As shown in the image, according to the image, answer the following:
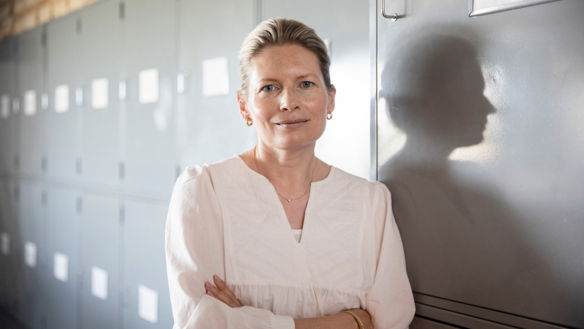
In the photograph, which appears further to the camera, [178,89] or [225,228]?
[178,89]

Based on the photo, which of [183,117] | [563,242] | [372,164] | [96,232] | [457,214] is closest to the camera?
[563,242]

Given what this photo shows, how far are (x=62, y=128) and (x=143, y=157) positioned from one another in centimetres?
127

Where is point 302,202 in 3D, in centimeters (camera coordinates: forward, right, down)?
(137, 3, 12)

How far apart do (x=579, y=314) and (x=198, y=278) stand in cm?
95

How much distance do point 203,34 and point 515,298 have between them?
5.74 ft

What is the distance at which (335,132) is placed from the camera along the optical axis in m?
1.63

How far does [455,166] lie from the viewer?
47.8 inches

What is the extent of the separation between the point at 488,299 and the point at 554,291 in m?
0.17

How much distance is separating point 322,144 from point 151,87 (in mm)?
1278

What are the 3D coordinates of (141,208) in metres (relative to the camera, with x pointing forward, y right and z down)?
(2.56, -0.89, 0.26)

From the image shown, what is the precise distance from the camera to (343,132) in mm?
1600

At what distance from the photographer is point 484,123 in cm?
114

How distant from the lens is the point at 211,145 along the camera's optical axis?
212cm

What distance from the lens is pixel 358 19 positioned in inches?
60.0

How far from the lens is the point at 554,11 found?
1020mm

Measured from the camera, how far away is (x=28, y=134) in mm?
3859

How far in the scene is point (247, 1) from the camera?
1907 millimetres

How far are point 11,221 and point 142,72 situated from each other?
2.62 metres

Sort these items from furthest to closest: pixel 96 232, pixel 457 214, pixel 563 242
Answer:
pixel 96 232 > pixel 457 214 > pixel 563 242

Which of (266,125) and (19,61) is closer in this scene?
(266,125)

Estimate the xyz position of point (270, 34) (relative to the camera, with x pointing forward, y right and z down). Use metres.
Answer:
(1.29, -0.06, -0.39)

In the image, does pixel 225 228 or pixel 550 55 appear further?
pixel 225 228
